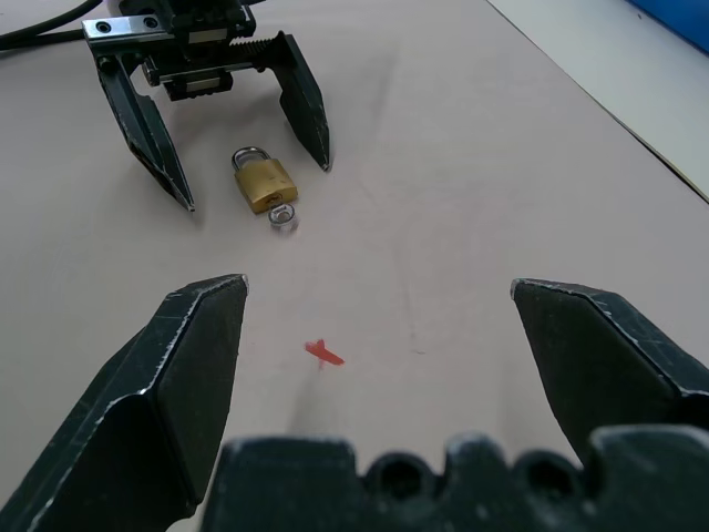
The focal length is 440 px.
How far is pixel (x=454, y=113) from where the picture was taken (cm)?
about 26.0 centimeters
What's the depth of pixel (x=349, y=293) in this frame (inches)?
about 7.5 inches
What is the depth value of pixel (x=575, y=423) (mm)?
about 80 millimeters
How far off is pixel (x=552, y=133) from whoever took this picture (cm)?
about 25.7 centimeters
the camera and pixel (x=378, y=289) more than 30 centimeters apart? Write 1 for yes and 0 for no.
0
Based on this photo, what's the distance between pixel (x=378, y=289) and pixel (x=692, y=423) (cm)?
about 13.7 centimeters
